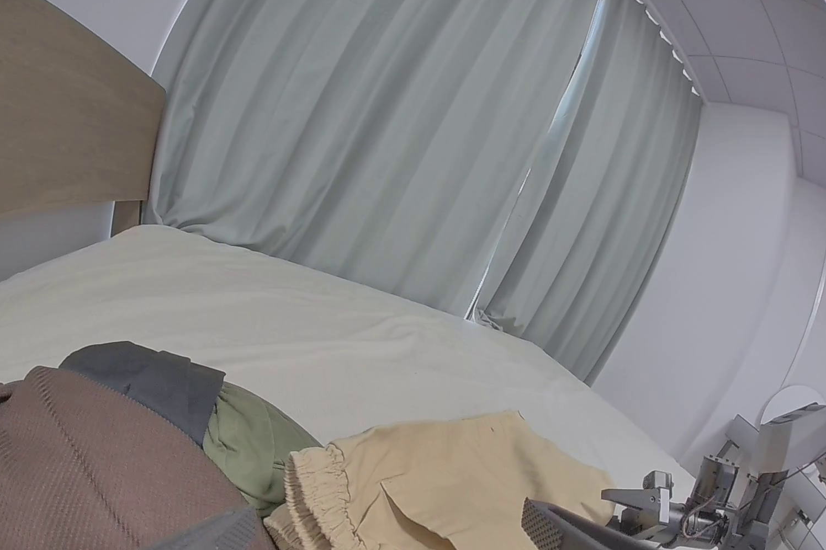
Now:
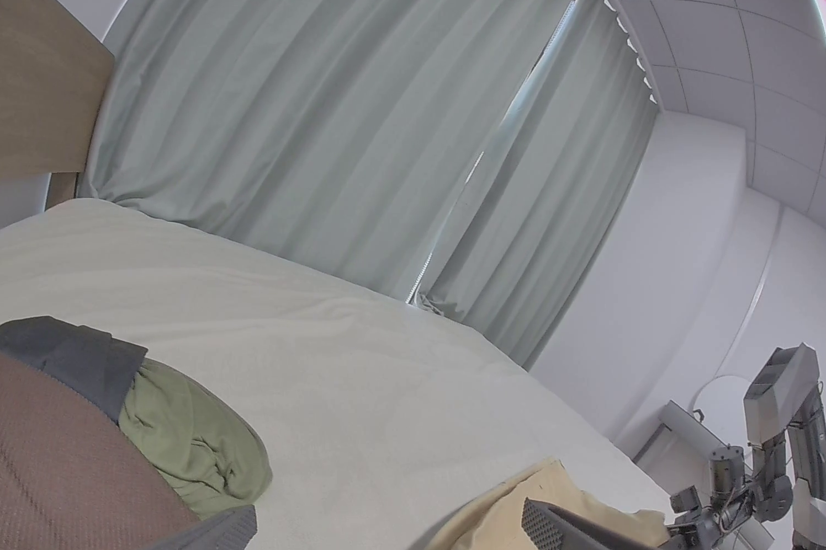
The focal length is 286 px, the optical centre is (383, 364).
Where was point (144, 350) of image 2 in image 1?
[222, 374]
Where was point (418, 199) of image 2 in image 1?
[472, 214]
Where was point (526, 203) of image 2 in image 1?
[581, 211]
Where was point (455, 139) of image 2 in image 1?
[505, 151]
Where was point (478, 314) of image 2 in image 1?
[538, 328]
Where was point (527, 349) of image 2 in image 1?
[589, 363]
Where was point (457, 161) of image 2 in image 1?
[509, 173]
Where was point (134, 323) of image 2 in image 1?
[207, 346]
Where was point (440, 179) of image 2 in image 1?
[493, 192]
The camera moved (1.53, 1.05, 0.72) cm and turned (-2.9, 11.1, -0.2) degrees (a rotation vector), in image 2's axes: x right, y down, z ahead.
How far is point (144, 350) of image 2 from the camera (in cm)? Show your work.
Match in image 1: (222, 374)
Lens distortion: too large to triangulate
Estimated depth ≈ 22.0 cm
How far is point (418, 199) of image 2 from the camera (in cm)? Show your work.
Match in image 1: (472, 214)
Lens distortion: too large to triangulate
Estimated depth ≈ 113.1 cm
